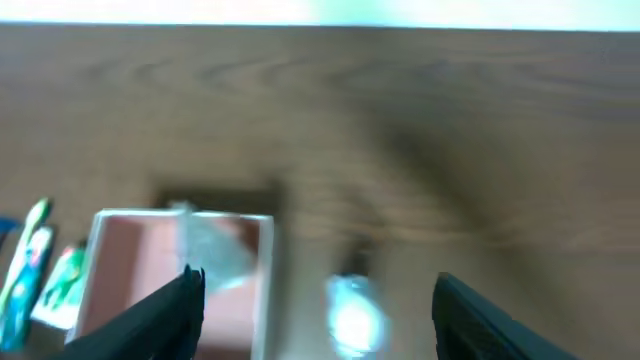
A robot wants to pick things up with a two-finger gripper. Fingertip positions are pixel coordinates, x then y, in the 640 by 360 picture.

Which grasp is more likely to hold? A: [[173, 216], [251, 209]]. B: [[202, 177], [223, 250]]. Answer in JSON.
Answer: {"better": "A", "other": "misses"}

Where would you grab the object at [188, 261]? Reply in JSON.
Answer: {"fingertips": [[167, 250], [215, 200]]}

